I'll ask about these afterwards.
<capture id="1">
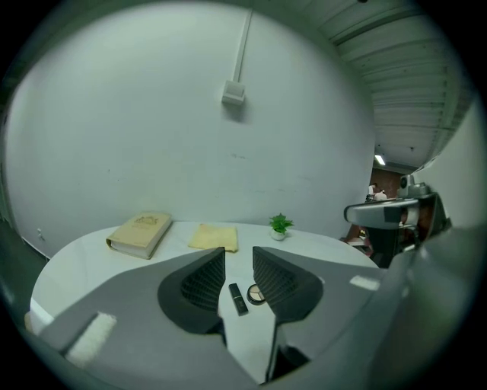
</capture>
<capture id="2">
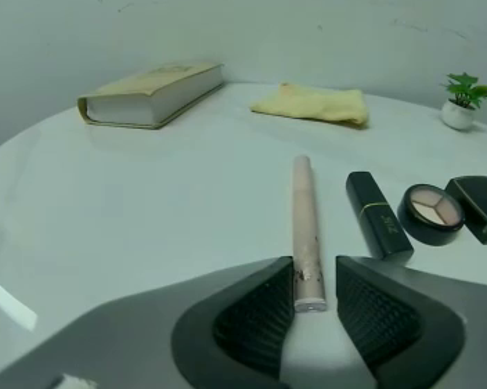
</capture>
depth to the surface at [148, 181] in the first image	0.405 m
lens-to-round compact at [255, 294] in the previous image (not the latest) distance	0.210 m
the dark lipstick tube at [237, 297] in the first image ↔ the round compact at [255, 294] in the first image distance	0.043 m
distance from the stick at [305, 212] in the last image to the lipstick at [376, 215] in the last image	0.046 m
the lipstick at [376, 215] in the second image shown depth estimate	0.109 m
